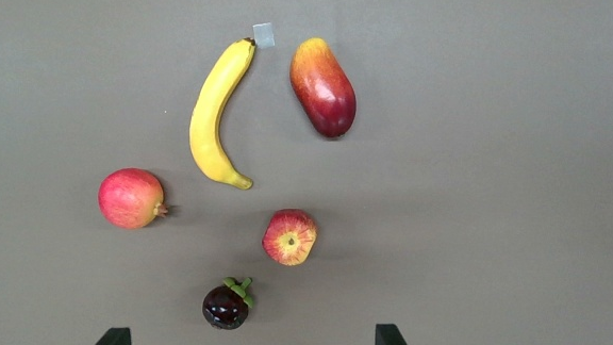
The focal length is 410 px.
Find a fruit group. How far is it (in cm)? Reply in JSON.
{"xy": [319, 83], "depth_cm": 47.8}
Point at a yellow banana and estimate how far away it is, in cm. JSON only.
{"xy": [230, 68], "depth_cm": 50.2}
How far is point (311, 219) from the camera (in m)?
0.53
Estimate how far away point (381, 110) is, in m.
0.54
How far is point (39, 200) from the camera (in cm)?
57.3
